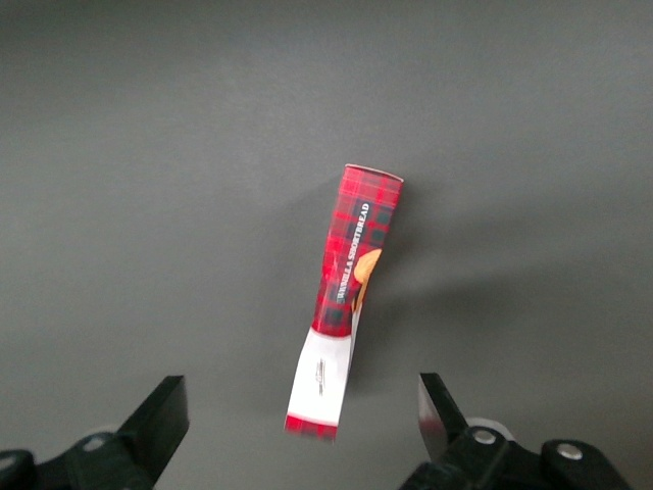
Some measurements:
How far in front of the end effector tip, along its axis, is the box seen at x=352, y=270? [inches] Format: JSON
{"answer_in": 4.5}
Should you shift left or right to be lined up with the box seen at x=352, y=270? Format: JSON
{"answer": "right"}
